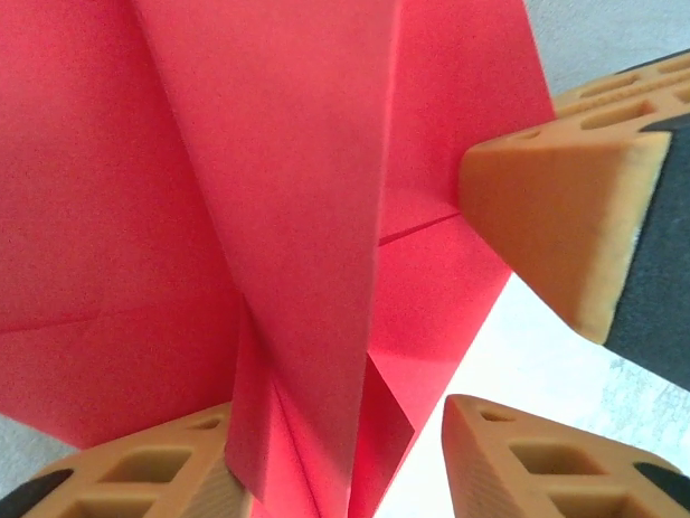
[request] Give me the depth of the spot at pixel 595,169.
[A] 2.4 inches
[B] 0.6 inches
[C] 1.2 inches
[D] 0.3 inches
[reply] [A]
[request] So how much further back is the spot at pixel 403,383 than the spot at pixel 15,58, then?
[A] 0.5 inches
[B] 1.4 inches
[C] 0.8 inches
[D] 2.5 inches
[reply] [B]
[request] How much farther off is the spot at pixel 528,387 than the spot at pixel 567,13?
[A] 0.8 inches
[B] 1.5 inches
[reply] [B]
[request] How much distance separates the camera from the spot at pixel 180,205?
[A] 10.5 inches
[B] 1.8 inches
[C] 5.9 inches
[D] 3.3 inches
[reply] [D]
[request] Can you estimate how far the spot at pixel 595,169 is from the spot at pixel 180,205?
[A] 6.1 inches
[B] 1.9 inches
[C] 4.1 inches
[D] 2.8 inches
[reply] [D]
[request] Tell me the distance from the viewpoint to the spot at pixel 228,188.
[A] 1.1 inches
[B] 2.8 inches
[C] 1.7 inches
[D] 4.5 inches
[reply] [B]
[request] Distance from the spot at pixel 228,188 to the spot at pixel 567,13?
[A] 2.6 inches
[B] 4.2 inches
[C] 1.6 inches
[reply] [B]
